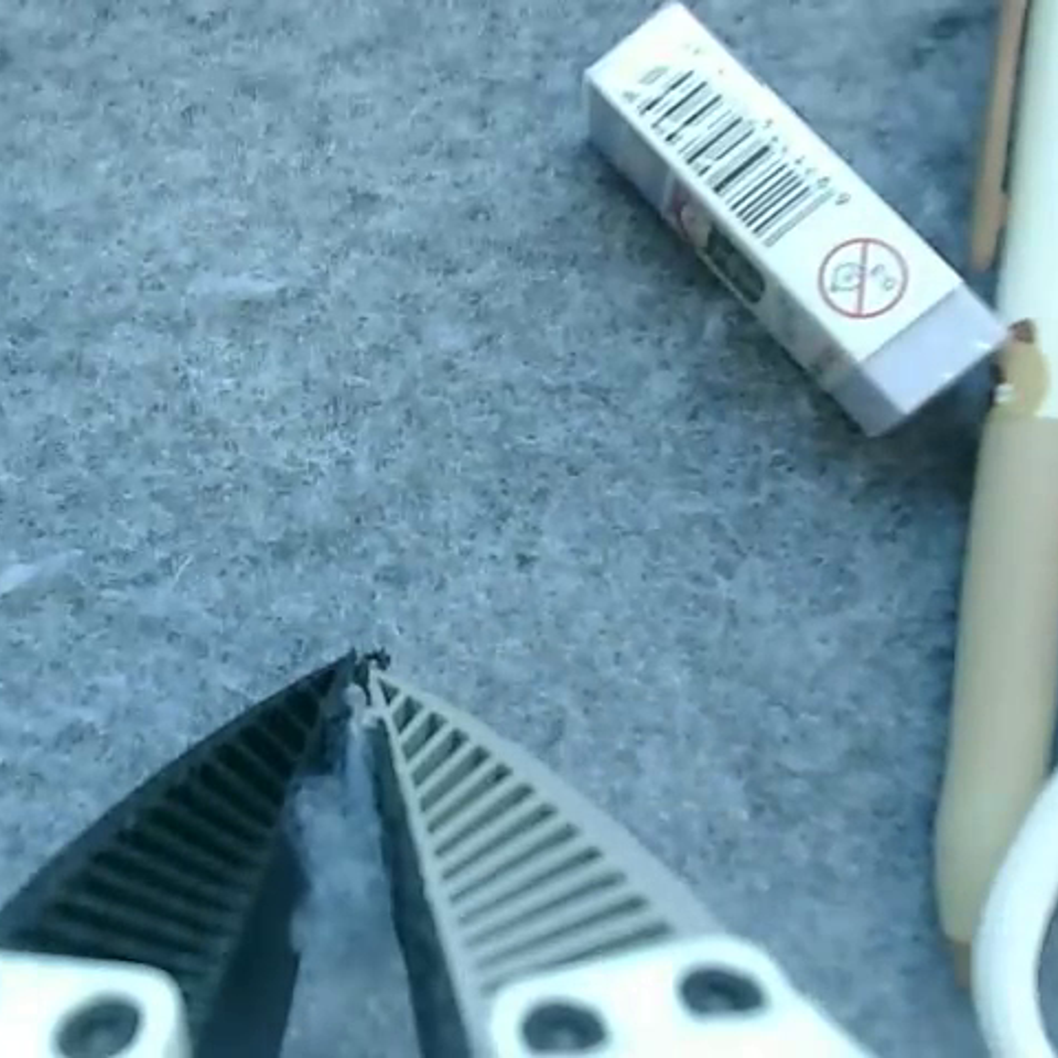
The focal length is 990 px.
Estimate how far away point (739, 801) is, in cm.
12.7
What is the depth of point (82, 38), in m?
0.153
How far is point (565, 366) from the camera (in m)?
0.137
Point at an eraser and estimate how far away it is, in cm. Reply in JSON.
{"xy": [776, 210], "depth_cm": 12.1}
